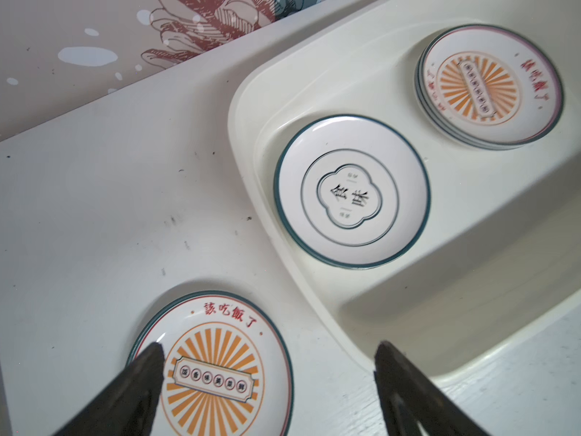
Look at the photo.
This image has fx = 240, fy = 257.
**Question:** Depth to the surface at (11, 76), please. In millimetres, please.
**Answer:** 268 mm.

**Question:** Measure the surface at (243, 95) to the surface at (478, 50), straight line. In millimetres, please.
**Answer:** 353 mm.

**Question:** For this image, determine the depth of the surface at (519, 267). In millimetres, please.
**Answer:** 295 mm.

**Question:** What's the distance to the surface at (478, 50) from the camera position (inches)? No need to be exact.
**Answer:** 15 in.

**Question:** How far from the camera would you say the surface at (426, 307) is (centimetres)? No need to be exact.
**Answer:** 30 cm.

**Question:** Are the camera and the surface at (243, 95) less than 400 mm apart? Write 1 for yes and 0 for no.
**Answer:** 1

